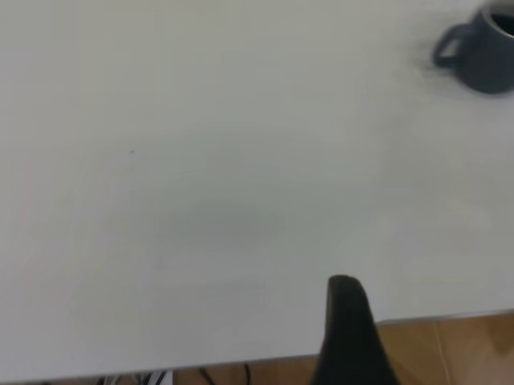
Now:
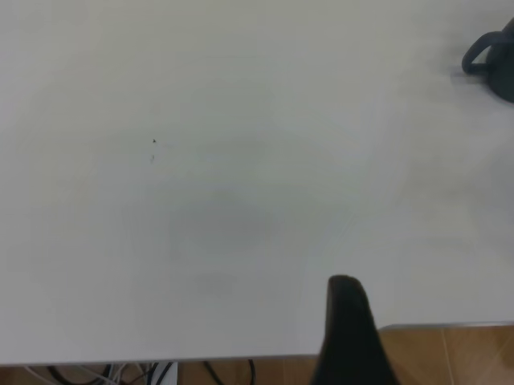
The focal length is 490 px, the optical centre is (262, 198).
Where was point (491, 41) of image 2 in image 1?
[457, 33]
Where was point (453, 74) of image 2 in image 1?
[423, 69]
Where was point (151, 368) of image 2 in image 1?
[146, 377]
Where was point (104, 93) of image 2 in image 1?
[80, 107]
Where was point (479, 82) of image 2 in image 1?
[449, 74]
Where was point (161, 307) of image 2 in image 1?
[150, 317]
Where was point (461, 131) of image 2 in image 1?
[435, 124]
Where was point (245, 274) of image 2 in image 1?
[232, 278]
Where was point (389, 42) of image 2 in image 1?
[360, 40]
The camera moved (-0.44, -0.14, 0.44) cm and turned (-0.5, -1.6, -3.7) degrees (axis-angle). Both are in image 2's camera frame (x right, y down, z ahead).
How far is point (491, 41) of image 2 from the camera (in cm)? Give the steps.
In image 1: (457, 33)
Lens distortion: small
With the camera's turn undone = (457, 33) rotated by (0.5, 1.6, 3.7) degrees = (484, 40)
Disparity in x = 484 - 491 = -7 px, too small to triangulate
Depth ≈ 52.5 cm
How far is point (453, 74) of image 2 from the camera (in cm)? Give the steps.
In image 1: (423, 69)
Lens distortion: small
With the camera's turn undone = (423, 69) rotated by (0.5, 1.6, 3.7) degrees = (447, 74)
Disparity in x = 447 - 453 = -6 px, too small to triangulate
Depth ≈ 59.9 cm
